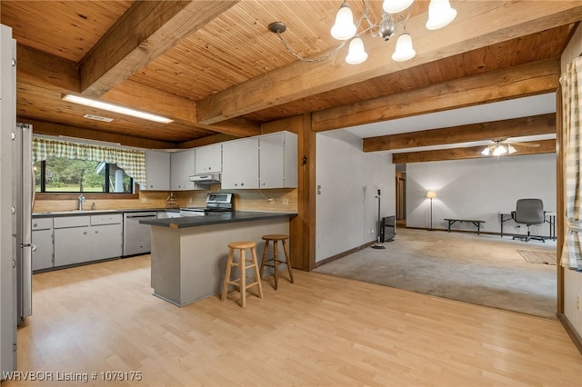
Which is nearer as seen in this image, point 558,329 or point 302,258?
point 558,329

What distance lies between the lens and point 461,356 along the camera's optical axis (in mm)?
1959

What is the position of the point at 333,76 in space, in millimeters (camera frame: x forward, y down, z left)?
(2355, -1039, -376)

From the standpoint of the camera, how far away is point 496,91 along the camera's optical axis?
9.20ft

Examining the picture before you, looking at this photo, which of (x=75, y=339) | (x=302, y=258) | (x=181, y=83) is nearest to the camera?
(x=75, y=339)

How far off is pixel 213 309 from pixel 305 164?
2443mm

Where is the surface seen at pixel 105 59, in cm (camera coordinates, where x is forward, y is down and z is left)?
(218, -110, 153)

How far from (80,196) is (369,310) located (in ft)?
17.6

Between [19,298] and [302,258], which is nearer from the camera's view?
[19,298]

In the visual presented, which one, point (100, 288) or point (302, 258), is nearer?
point (100, 288)

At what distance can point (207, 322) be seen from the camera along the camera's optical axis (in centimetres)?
249

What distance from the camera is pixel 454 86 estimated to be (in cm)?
303

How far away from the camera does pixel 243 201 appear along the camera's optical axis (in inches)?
198

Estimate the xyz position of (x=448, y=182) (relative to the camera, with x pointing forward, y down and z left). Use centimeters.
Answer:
(880, -38, -524)

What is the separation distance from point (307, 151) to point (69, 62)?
2980mm

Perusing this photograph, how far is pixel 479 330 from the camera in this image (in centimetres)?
235

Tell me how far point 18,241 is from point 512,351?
13.8 ft

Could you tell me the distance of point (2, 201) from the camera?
61.3 inches

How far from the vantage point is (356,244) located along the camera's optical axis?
18.6 feet

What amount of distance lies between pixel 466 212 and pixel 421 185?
1.59m

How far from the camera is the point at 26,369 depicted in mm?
1812

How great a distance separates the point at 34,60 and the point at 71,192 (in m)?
3.36

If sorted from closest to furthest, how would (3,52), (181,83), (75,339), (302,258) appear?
(3,52) → (75,339) → (181,83) → (302,258)
